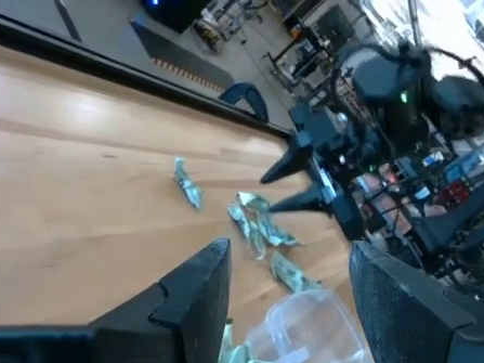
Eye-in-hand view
1. I'm teleoperating. How do I nudge the gripper in its own frame to get to the container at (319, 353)? Reply in plain English.
That's 4.7 centimeters to the right, 21.6 centimeters down and 18.6 centimeters forward.
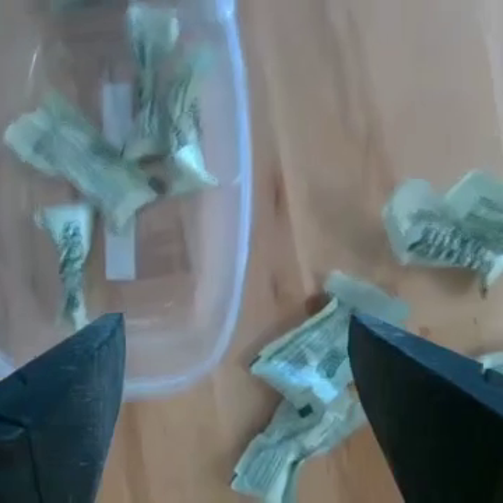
2. I'm teleoperating. How do I nudge the gripper in its own frame to get to the container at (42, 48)? Reply in plain English.
That's 7.5 centimeters to the left, 7.0 centimeters up and 10.7 centimeters forward.
